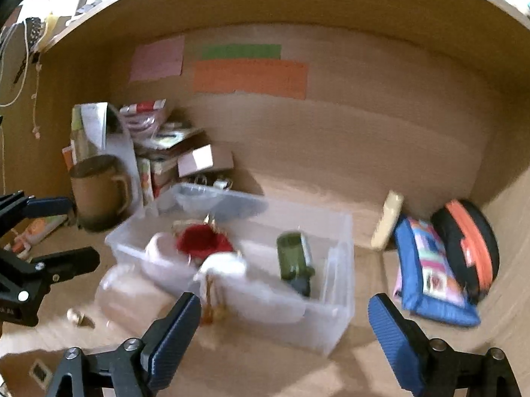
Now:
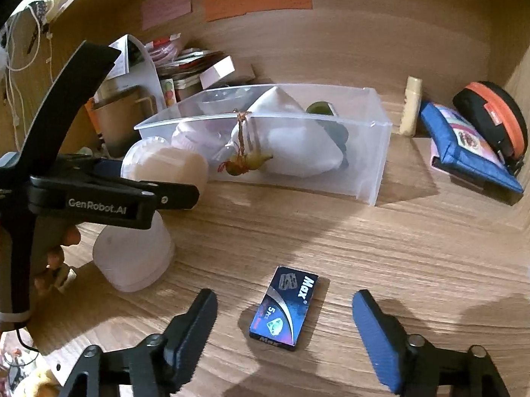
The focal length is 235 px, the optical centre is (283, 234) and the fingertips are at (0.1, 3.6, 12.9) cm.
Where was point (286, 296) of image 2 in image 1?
out of view
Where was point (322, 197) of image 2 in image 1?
[281, 347]
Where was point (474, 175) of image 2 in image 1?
[432, 318]
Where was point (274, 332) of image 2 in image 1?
out of view
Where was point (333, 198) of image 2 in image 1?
[291, 349]
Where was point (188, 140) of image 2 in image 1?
[156, 267]
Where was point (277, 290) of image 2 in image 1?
out of view
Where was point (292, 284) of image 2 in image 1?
out of view
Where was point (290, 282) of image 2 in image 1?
out of view
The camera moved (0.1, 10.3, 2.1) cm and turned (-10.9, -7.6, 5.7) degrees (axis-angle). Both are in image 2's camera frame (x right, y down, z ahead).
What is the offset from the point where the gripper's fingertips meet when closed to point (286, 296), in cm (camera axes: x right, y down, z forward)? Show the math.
In image 1: out of view, so can't triangulate
Depth by eye ≈ 13.3 cm
Right of the camera = (x − centre x) × depth / focal length = (286 − 283) × 13.3 / 235 = 0.2 cm
Down from the camera = (y − centre y) × depth / focal length = (296 − 234) × 13.3 / 235 = 3.5 cm
Offset = (right, down, depth) − fingertips = (0.2, 3.5, 13.3) − (0.1, 3.6, 12.9) = (0.1, -0.1, 0.4) cm
Between the fingers? yes
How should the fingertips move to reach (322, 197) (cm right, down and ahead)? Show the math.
In image 1: (281, 347)
Lens distortion: too large to triangulate
Depth by eye ≈ 21.2 cm
Right of the camera = (x − centre x) × depth / focal length = (322 − 283) × 21.2 / 235 = 3.5 cm
Down from the camera = (y − centre y) × depth / focal length = (197 − 234) × 21.2 / 235 = -3.3 cm
Offset = (right, down, depth) − fingertips = (3.5, -3.3, 21.2) − (0.1, 3.6, 12.9) = (3.4, -6.9, 8.3) cm
Between the fingers? no
